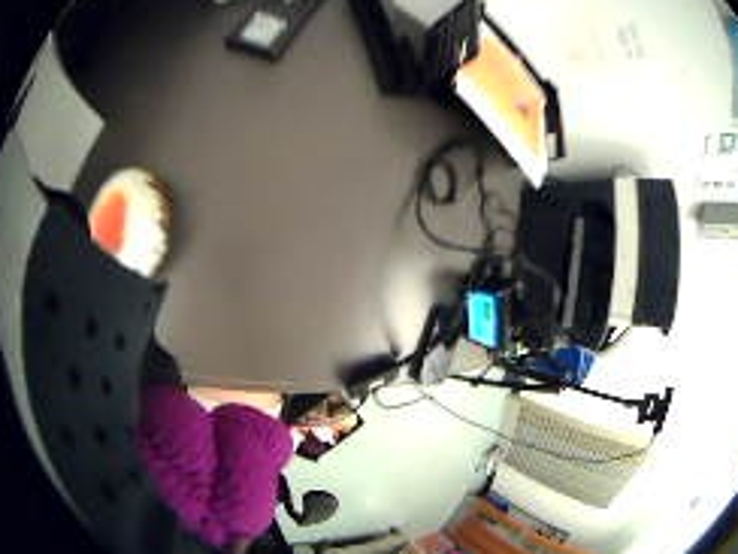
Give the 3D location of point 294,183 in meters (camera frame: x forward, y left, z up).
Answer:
(0.272, 0.097, 0.117)

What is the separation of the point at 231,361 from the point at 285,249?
0.165 meters

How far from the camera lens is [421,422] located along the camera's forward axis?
1.590 meters

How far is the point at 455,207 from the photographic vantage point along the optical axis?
394mm

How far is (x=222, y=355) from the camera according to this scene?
26.5 centimetres

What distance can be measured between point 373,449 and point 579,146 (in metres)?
2.069

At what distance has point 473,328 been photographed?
16.44 inches

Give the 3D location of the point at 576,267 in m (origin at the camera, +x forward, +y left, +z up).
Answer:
(0.583, -0.693, 0.004)

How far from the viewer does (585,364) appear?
1.278 meters

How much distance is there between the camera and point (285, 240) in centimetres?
28.0

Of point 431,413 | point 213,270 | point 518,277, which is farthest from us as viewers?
point 431,413

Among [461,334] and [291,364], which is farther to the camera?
[461,334]

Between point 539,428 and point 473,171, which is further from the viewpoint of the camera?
point 539,428

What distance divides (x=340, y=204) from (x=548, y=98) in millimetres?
602

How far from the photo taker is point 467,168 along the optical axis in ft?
1.296

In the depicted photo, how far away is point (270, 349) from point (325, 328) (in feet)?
0.261

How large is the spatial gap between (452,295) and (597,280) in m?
0.703

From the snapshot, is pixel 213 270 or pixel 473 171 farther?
pixel 473 171

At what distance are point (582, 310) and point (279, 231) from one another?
3.343 feet

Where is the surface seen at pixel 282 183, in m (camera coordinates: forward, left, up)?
(0.265, 0.111, 0.114)

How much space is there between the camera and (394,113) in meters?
0.309

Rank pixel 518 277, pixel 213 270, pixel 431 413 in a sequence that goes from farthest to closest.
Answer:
pixel 431 413 → pixel 518 277 → pixel 213 270

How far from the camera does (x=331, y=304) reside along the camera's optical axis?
0.320m
